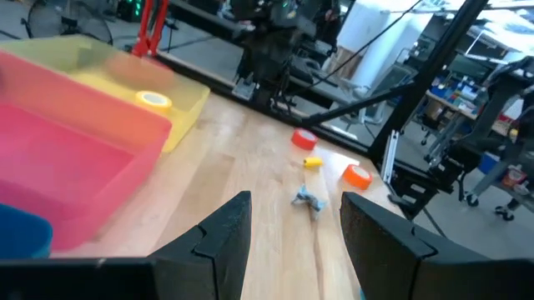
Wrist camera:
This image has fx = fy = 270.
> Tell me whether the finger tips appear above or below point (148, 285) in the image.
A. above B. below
A. above
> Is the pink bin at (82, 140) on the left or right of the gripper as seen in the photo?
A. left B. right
A. left
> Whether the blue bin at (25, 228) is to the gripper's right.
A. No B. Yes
A. No
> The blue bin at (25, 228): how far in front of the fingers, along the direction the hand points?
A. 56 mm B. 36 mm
A. 56 mm
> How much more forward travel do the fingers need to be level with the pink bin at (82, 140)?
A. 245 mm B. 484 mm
A. 245 mm
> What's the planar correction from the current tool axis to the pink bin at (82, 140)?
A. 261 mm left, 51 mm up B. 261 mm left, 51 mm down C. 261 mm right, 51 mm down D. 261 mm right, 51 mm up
B. 261 mm left, 51 mm down
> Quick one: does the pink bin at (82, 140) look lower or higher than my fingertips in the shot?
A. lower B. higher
B. higher
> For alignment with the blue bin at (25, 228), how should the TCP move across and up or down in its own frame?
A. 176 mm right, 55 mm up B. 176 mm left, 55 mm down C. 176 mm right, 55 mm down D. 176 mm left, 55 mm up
B. 176 mm left, 55 mm down
